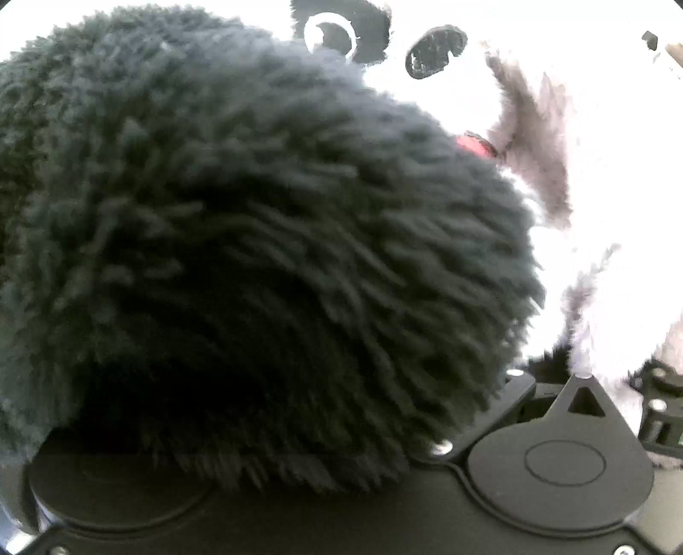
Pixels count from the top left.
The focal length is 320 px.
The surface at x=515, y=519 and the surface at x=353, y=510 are 2.8 centimeters apart.
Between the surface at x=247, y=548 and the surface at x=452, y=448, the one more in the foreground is the surface at x=247, y=548.
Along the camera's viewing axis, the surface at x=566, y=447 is 5.2 centimeters out.
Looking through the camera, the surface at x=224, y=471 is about 4.9 centimeters away.
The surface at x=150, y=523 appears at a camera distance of 3.3 centimeters.
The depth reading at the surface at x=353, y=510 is 4.4 centimeters.
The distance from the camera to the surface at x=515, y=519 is 3.6 centimeters.
